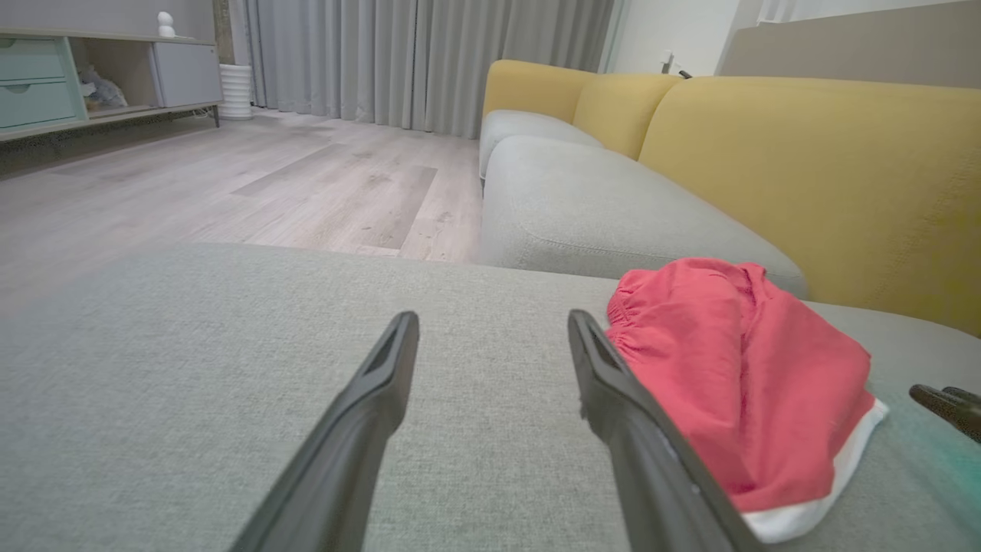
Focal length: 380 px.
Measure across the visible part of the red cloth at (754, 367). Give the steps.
Real size ≈ 17.0 cm
Opposite edges: (673, 262), (833, 470)
Size in pixels = sqrt((833 - 673)^2 + (470 - 262)^2) = 262 px
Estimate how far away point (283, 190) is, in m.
1.545
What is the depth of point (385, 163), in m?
2.152
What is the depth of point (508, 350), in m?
0.261
